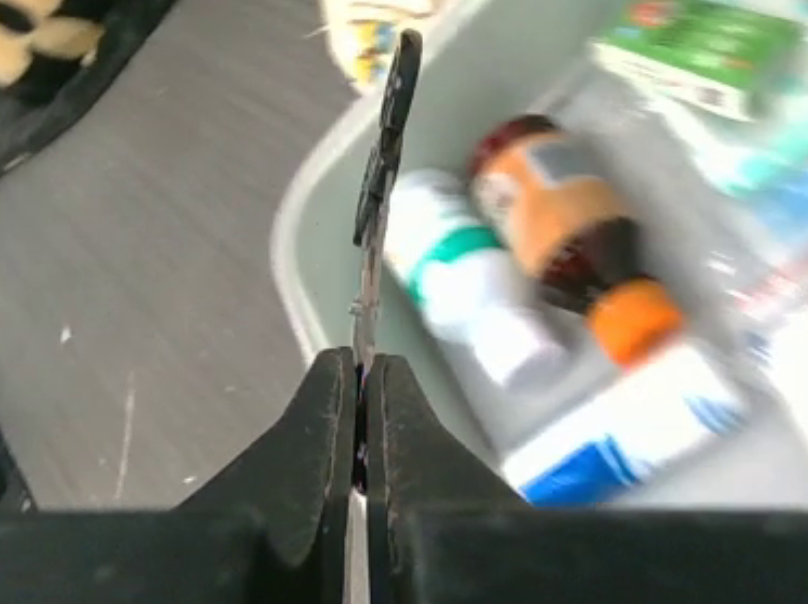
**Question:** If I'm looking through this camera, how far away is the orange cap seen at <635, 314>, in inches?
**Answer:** 11.3 in.

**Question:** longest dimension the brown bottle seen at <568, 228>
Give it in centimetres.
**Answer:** 10.3 cm.

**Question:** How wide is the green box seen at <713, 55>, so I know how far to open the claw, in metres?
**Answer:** 0.035 m.

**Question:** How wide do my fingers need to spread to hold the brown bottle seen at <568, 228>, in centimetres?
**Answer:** 4.2 cm.

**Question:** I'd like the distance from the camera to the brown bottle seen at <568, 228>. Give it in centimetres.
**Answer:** 30.0 cm.

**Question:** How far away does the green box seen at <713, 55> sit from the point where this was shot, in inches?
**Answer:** 11.0 in.

